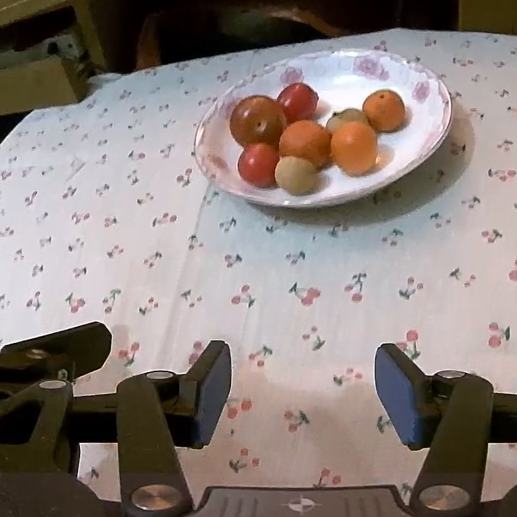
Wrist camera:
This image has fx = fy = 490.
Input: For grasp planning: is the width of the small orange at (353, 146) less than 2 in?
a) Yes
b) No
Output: a)
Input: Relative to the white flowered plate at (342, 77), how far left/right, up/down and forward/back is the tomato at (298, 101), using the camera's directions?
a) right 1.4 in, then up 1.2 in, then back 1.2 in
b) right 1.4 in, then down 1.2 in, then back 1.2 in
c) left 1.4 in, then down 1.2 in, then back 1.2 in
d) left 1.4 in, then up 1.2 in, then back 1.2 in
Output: c)
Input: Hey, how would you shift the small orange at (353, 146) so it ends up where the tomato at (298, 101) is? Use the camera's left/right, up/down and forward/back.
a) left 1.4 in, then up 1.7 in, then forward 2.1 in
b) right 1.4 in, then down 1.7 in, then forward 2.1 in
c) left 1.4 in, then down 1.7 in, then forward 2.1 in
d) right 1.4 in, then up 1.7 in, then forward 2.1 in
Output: a)
